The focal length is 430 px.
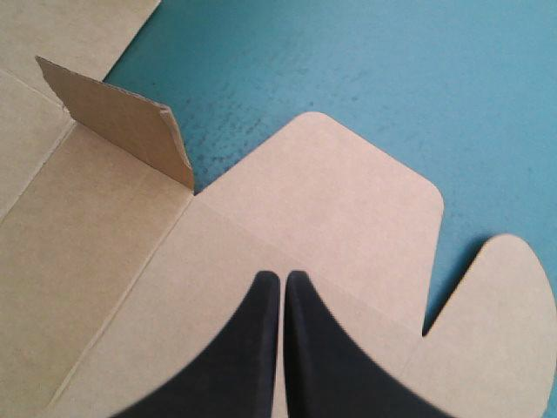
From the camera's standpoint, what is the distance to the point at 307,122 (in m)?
0.313

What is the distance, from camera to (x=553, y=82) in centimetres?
33.5

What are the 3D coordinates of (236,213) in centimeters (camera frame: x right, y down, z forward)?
(-2.8, 1.8, 29.9)

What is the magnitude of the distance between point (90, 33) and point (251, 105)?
0.123 meters

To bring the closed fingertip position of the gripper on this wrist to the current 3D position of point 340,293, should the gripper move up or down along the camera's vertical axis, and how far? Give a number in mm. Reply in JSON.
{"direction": "down", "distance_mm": 41}

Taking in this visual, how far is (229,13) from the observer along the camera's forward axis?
31.8 cm

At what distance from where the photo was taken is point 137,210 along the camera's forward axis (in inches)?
11.51

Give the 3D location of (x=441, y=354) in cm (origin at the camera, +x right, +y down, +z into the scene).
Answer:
(11.4, 11.5, 30.0)

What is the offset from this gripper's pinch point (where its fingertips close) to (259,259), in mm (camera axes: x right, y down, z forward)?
(-13, 17, 174)

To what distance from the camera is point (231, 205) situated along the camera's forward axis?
0.299m

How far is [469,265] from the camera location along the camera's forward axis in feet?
1.019

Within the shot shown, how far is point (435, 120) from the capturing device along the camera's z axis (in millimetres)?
322

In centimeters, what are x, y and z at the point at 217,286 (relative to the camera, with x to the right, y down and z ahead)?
(-4.1, 6.6, 29.1)

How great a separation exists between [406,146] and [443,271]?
0.093 m

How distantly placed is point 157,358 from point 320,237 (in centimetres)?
13.4

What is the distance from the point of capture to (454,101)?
12.82 inches

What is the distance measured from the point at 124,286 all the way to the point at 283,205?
4.68 inches

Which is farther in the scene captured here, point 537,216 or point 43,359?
point 537,216

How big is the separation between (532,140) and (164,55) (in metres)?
0.280

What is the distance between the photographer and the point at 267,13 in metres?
0.321

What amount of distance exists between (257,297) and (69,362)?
23.2cm

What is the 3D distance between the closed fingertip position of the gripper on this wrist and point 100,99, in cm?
16.7

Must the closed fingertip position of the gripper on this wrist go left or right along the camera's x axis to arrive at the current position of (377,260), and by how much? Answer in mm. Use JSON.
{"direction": "right", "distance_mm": 70}
